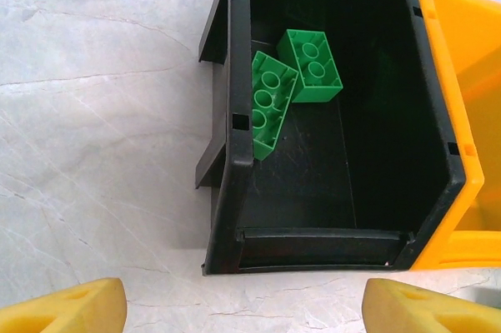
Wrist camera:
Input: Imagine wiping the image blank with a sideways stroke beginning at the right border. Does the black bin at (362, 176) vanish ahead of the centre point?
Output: yes
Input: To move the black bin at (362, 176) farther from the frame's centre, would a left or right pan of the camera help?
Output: left
